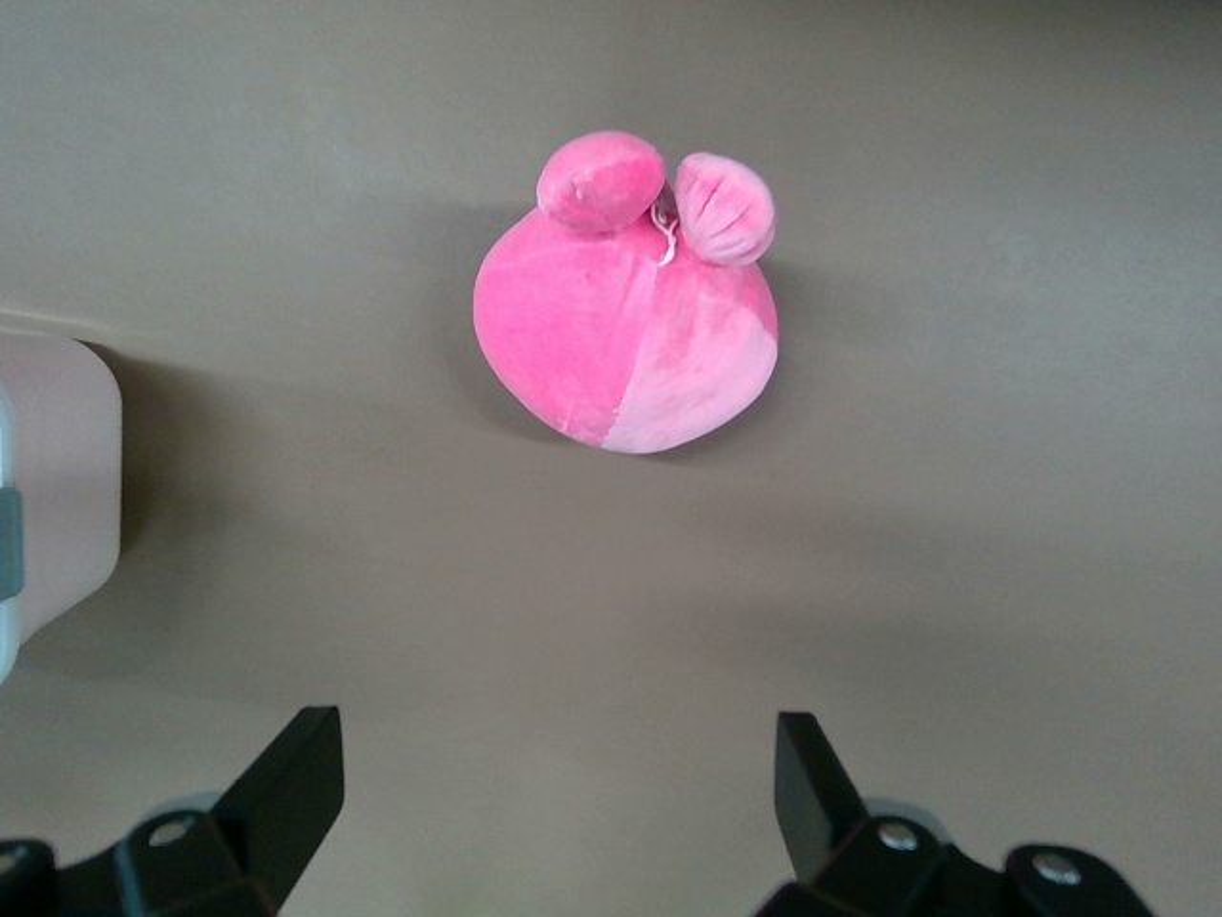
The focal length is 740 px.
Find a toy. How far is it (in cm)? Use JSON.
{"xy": [631, 323], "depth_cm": 37.5}
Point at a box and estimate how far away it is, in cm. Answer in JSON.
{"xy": [48, 497], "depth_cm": 43.9}
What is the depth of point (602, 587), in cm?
56.0
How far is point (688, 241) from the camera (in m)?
0.36
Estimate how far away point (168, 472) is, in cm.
54.6
